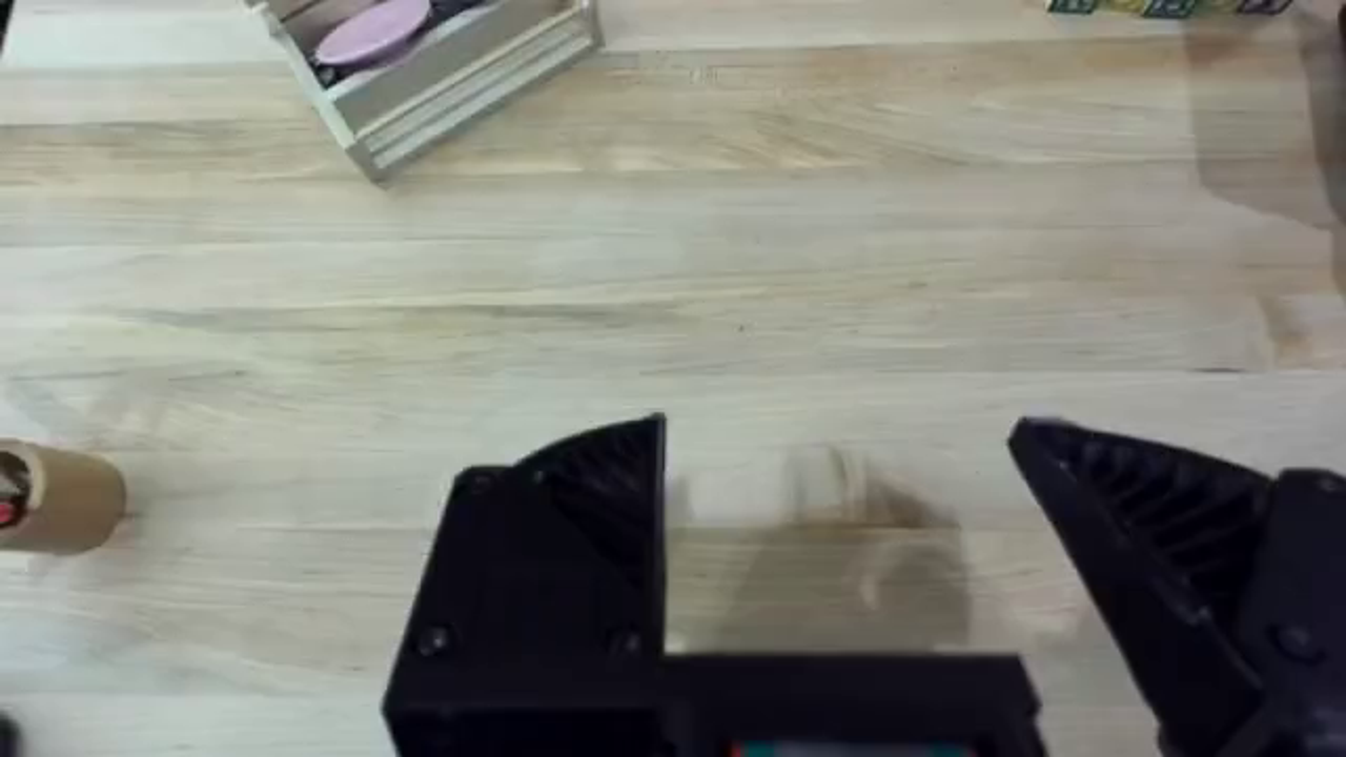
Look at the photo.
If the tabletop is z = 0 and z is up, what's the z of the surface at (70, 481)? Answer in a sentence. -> Measured up from the tabletop, the surface at (70, 481) is at 0.037 m.
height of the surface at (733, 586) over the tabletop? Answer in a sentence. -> Measured up from the tabletop, the surface at (733, 586) is at 0.000 m.
